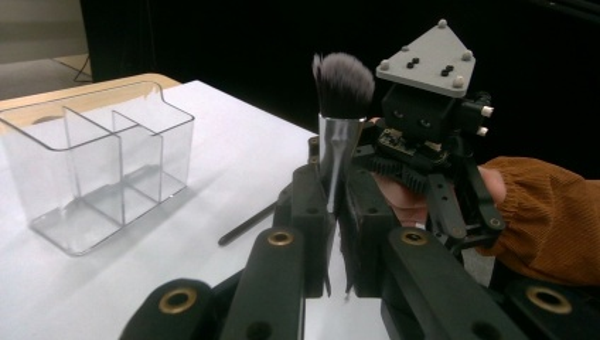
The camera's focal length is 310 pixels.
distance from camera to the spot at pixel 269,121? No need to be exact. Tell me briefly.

Estimated at 53 cm.

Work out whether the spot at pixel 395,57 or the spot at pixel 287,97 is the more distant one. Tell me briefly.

The more distant is the spot at pixel 287,97.

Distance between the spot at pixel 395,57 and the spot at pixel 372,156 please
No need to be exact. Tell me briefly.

Somewhere around 7 cm.

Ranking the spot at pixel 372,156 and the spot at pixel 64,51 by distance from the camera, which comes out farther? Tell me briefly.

Looks like the spot at pixel 64,51.

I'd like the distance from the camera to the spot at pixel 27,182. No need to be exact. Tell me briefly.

Its depth is about 21 cm.

